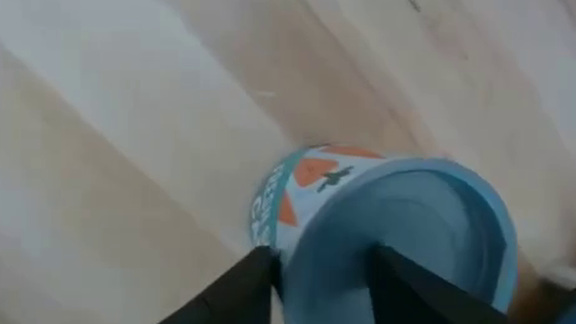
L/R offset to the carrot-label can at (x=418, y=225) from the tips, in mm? 24mm right
